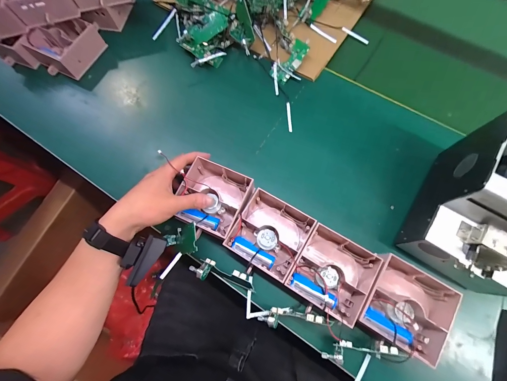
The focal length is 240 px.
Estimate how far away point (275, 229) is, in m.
0.352
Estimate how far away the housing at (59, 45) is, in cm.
50.2
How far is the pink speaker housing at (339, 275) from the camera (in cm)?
35.1
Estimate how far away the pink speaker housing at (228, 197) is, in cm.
39.3
